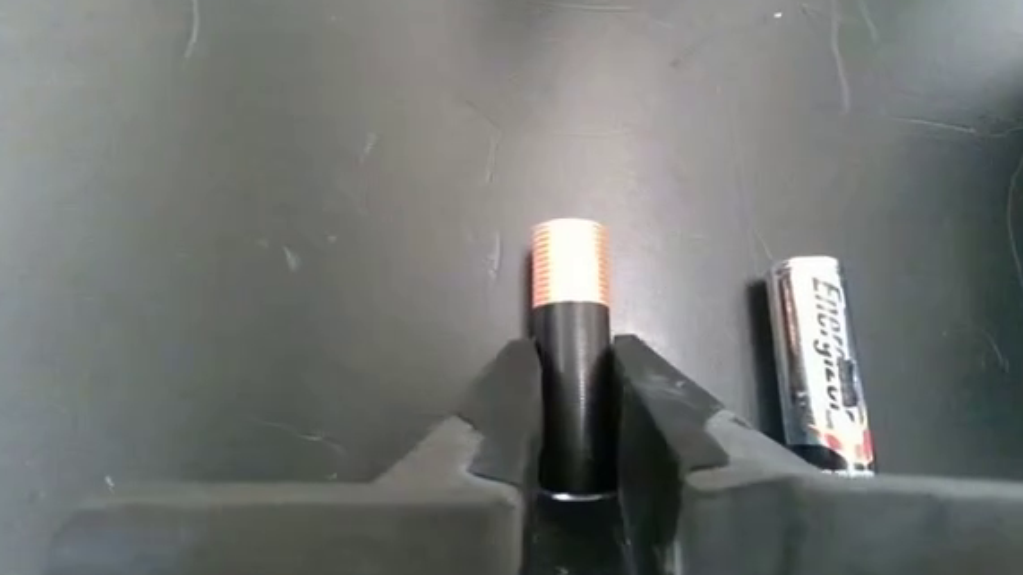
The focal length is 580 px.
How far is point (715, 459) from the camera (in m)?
0.062
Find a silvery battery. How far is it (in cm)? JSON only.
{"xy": [823, 307], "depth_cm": 8.9}
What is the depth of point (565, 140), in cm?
10.5
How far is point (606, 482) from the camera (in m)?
0.084
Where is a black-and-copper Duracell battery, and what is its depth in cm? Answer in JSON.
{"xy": [568, 244], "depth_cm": 9.4}
